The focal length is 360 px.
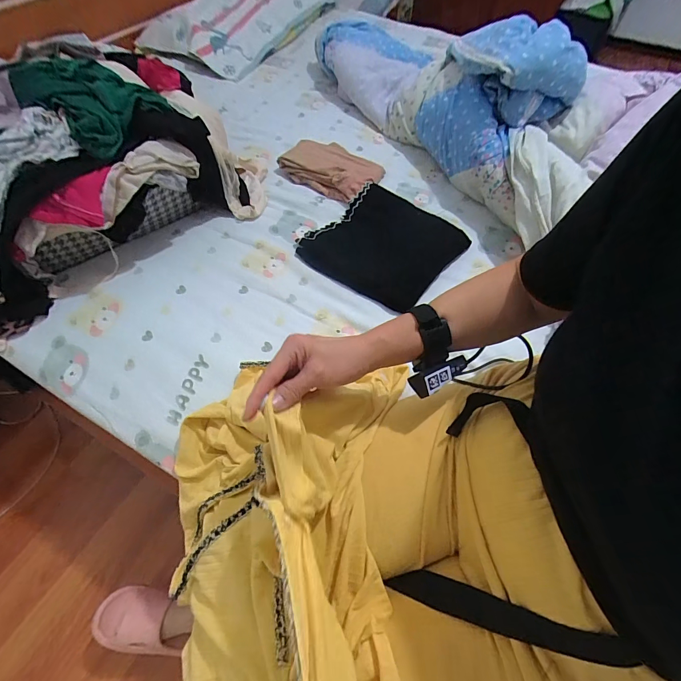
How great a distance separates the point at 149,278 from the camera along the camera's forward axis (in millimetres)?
725

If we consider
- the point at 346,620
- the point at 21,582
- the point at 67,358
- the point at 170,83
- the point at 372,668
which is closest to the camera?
the point at 372,668

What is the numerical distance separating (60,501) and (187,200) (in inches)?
34.34

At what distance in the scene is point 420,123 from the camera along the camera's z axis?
0.92 metres

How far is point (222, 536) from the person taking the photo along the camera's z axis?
427 millimetres

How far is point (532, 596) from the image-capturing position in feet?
1.07

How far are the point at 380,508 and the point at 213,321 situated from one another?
44.6 cm

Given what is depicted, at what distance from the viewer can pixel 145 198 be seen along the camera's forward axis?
0.69 meters

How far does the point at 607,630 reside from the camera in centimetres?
29.1

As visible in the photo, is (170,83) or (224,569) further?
(170,83)

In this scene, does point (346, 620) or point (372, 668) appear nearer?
point (372, 668)

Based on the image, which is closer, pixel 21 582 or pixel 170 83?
pixel 170 83

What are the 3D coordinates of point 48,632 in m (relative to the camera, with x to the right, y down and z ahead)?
(-0.660, 0.660, 0.829)

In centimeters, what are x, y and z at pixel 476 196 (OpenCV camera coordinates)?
(32.8, -34.5, 84.2)

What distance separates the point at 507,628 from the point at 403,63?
1392 mm

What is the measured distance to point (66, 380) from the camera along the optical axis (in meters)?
0.63

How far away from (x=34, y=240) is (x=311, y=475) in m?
0.61

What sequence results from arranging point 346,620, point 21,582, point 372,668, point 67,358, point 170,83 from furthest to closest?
point 21,582
point 170,83
point 67,358
point 346,620
point 372,668

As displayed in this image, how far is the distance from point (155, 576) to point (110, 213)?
2.618ft

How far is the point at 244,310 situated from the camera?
27.03 inches

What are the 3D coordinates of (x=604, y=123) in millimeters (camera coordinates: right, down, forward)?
(593, -488, 779)

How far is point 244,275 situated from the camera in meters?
0.73

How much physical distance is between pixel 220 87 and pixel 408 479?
1.28 m
